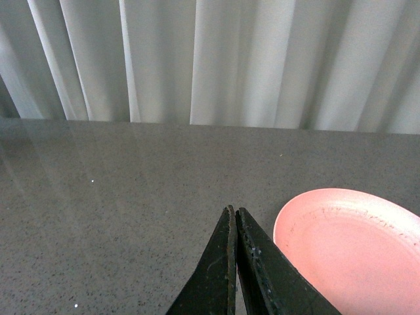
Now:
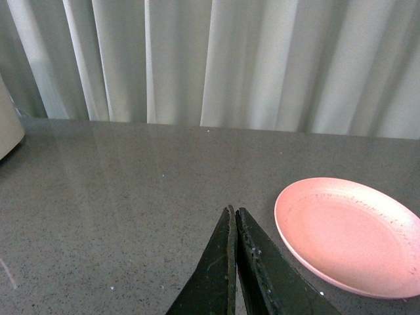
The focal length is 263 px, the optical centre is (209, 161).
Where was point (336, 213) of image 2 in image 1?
[347, 233]
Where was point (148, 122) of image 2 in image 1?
[132, 120]
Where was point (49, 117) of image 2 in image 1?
[21, 117]
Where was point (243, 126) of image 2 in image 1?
[238, 124]
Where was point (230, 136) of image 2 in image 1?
[223, 136]
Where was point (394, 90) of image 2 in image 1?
[409, 79]
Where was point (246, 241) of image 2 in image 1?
on the gripper
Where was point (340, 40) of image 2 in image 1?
[348, 22]
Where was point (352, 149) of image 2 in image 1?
[361, 148]
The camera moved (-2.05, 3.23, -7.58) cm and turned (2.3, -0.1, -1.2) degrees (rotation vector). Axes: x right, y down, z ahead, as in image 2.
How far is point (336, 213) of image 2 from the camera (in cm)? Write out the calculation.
In image 1: (347, 233)
Lens distortion: small
Corrected for the turn = (347, 233) rotated by (-2.3, 0.1, 1.2) degrees = (348, 247)
Parallax in y = 247 - 213 = 34 px
Pixels from centre = 247 - 161 = 86 px
Depth = (focal length × move down - pixels from centre × move ahead) / parallax = (263 × 3.23 - 86 × (-7.58)) / 34 = (849.49 - (-651.88)) / 34 = 1501.37 / 34 = 44.2 cm
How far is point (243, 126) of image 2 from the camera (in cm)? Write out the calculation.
In image 1: (238, 124)
Lens distortion: small
Corrected for the turn = (238, 124) rotated by (-2.3, 0.1, 1.2) degrees = (239, 135)
Parallax in y = 135 - 126 = 9 px, too small to triangulate
Depth by eye ≈ 74.1 cm
